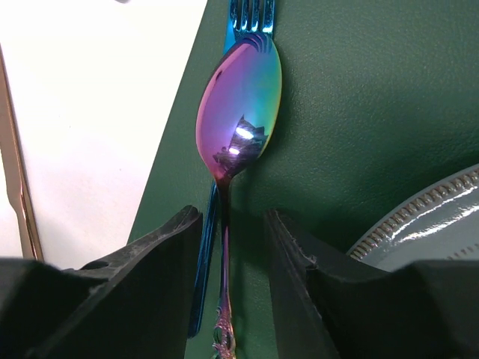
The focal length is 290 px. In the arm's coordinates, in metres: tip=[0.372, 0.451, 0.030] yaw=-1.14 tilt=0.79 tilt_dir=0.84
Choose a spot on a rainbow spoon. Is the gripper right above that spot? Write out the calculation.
Rainbow spoon: at (242, 96)
Where the gripper would land: (232, 214)
Offset right in the image ≈ 0.010 m
Offset up in the image ≈ 0.056 m
Image right, in the arm's axes = (cos(yaw), sin(yaw)) = (cos(-1.14), sin(-1.14)) = (0.418, -0.909)
Image up, in the arm's axes = (-sin(yaw), cos(yaw)) = (0.909, 0.418)
Move = offset right × image right + offset up × image up = 0.010 × (0.418, -0.909) + 0.056 × (0.909, 0.418) = (0.055, 0.014) m
Target = tip + move = (0.372, 0.451) + (0.055, 0.014) = (0.427, 0.465) m
Length of the move = √(0.055² + 0.014²) = 0.057 m
Lined up (within 0.02 m)? 0.057 ≥ 0.02, so no
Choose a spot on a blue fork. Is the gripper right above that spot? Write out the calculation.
Blue fork: at (243, 25)
Where the gripper would land: (232, 214)
Offset right in the image ≈ 0.004 m
Offset up in the image ≈ 0.091 m
Image right, in the arm's axes = (cos(yaw), sin(yaw)) = (cos(-1.14), sin(-1.14)) = (0.418, -0.909)
Image up, in the arm's axes = (-sin(yaw), cos(yaw)) = (0.909, 0.418)
Move = offset right × image right + offset up × image up = 0.004 × (0.418, -0.909) + 0.091 × (0.909, 0.418) = (0.084, 0.034) m
Target = tip + move = (0.372, 0.451) + (0.084, 0.034) = (0.456, 0.485) m
Length of the move = √(0.084² + 0.034²) = 0.091 m
Lined up (within 0.02 m)? 0.091 ≥ 0.02, so no
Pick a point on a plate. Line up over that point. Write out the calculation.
Plate: at (432, 226)
Where the gripper would land: (232, 214)
Offset right in the image ≈ 0.086 m
Offset up in the image ≈ 0.007 m (measured parallel to the ground, though from here the point appears below the landing spot)
Image right, in the arm's axes = (cos(yaw), sin(yaw)) = (cos(-1.14), sin(-1.14)) = (0.418, -0.909)
Image up, in the arm's axes = (-sin(yaw), cos(yaw)) = (0.909, 0.418)
Move = offset right × image right + offset up × image up = 0.086 × (0.418, -0.909) + 0.007 × (0.909, 0.418) = (0.042, -0.075) m
Target = tip + move = (0.372, 0.451) + (0.042, -0.075) = (0.414, 0.376) m
Length of the move = √(0.042² + (-0.075)²) = 0.086 m
Already lined up (within 0.02 m)? 0.086 ≥ 0.02, so no
